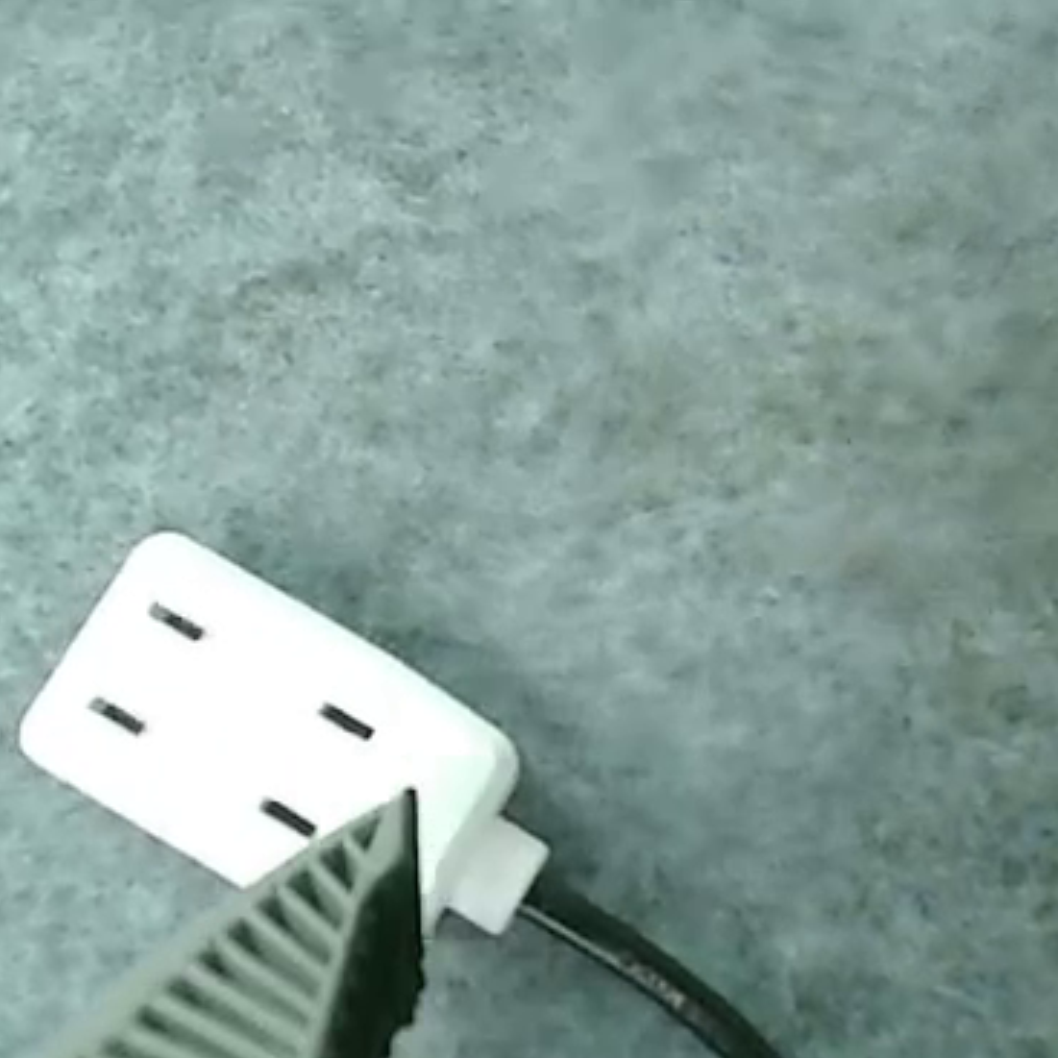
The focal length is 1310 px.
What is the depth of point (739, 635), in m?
0.136
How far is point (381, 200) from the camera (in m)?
0.140
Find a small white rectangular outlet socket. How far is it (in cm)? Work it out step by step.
Pixel: (237, 725)
Edge pixels: (79, 634), (520, 890)
Size in pixels = sqrt((520 - 79)^2 + (890 - 634)^2) = 510 px
True size ≈ 4.6 cm
Depth = focal length * true size / size in pixels = 1310 * 4.6 / 510 = 11.8 cm
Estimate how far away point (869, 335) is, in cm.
13.7
